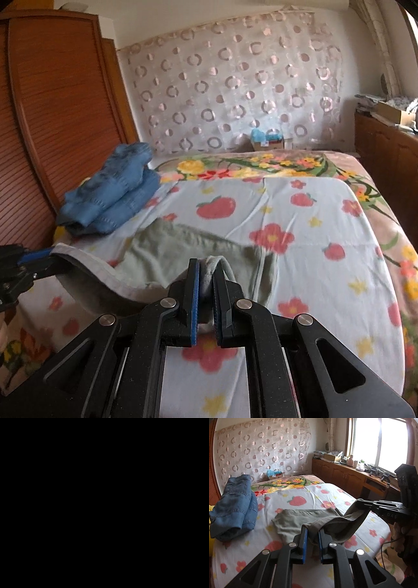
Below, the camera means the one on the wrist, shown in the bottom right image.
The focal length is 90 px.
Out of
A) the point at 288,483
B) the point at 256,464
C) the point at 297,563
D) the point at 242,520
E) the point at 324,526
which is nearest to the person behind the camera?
the point at 297,563

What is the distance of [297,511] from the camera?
0.968 ft

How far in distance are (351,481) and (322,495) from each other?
117.8 cm

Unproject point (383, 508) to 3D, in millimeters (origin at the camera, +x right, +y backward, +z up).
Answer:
(120, -117, -10)

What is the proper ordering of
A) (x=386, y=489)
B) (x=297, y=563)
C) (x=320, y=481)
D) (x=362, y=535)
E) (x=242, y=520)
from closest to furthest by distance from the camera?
(x=297, y=563), (x=242, y=520), (x=362, y=535), (x=386, y=489), (x=320, y=481)

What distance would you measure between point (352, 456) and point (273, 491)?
153.7 cm

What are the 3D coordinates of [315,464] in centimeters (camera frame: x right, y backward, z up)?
(5.7, -210.6, 96.1)

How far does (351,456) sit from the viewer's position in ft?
4.785

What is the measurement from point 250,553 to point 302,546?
0.670ft

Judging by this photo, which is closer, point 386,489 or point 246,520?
point 246,520

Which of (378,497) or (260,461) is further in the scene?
(260,461)

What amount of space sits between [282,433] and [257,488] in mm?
1340

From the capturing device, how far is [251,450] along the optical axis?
124.8cm

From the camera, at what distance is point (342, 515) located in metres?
0.316

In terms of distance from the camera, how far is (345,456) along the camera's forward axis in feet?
5.598

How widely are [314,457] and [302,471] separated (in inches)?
19.32

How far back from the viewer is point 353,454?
1.665 metres

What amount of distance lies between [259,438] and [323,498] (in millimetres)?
1915

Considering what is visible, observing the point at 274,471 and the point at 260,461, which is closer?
the point at 260,461

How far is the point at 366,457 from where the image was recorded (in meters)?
1.434

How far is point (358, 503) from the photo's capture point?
0.615 feet

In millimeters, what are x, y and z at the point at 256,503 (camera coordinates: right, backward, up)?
(-241, -319, 0)

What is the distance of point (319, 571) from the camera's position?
0.515 ft
